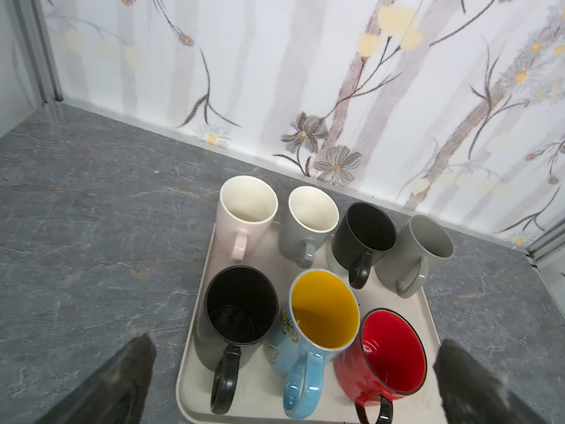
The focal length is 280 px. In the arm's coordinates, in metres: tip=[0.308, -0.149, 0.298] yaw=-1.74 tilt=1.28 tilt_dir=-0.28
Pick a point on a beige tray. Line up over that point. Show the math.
Beige tray: pixel (194, 414)
Going straight down, the gripper lands: below the image
Gap right in the image ≈ -0.003 m
Gap up in the image ≈ 0.026 m
Image right, in the arm's axes = (cos(yaw), sin(yaw)) = (cos(-1.74), sin(-1.74)) = (-0.168, -0.986)
Image up, in the arm's axes = (-sin(yaw), cos(yaw)) = (0.986, -0.168)
Move = gap right · image right + gap up · image up = -0.003 · (-0.168, -0.986) + 0.026 · (0.986, -0.168) = (0.026, -0.001) m
New position = tip + move = (0.308, -0.149) + (0.026, -0.001) = (0.334, -0.150) m
Length of the move = √(0.026² + (-0.001)²) = 0.026 m
Lined up to begin with (within 0.02 m)? 0.026 ≥ 0.02, so no
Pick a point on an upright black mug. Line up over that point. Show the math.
Upright black mug: pixel (241, 312)
Going straight down, the gripper lands: below the image
Gap right in the image ≈ 0.031 m
Gap up in the image ≈ 0.127 m
Image right, in the arm's axes = (cos(yaw), sin(yaw)) = (cos(-1.74), sin(-1.74)) = (-0.168, -0.986)
Image up, in the arm's axes = (-sin(yaw), cos(yaw)) = (0.986, -0.168)
Move = gap right · image right + gap up · image up = 0.031 · (-0.168, -0.986) + 0.127 · (0.986, -0.168) = (0.120, -0.052) m
New position = tip + move = (0.308, -0.149) + (0.120, -0.052) = (0.428, -0.201) m
Length of the move = √(0.120² + (-0.052)²) = 0.131 m
Lined up to begin with (within 0.02 m)? 0.131 ≥ 0.02, so no
